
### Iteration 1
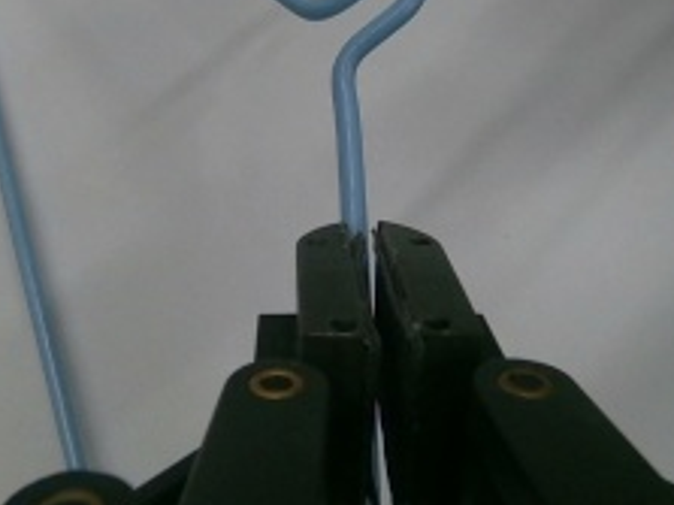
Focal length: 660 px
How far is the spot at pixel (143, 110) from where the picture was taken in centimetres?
Around 18.4 centimetres.
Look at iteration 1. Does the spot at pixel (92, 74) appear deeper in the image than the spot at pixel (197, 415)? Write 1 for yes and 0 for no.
1

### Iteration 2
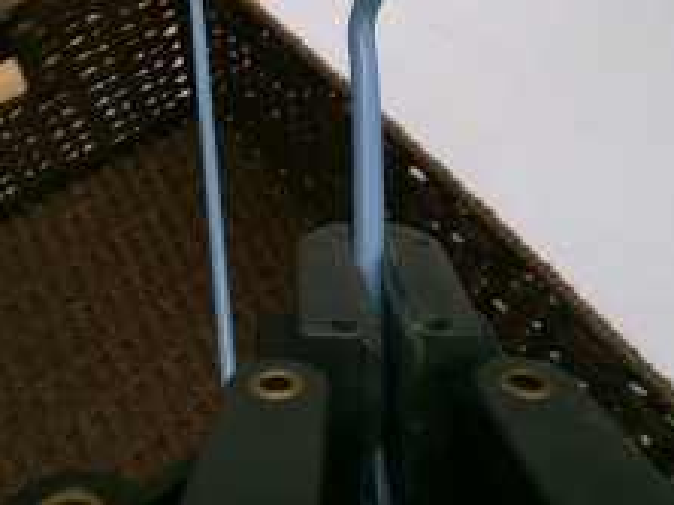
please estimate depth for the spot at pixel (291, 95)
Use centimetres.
Around 30.7 centimetres.
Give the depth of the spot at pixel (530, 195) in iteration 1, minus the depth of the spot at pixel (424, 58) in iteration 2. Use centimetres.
-25.8 centimetres.
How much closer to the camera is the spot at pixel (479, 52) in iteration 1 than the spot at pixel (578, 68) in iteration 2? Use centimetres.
24.7 centimetres.
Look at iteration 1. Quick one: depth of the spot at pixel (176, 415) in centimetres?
Around 15.6 centimetres.
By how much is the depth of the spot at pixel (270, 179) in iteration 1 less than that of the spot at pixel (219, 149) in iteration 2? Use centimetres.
20.4 centimetres.
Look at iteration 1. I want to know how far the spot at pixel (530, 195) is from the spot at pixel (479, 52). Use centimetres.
Around 4.9 centimetres.
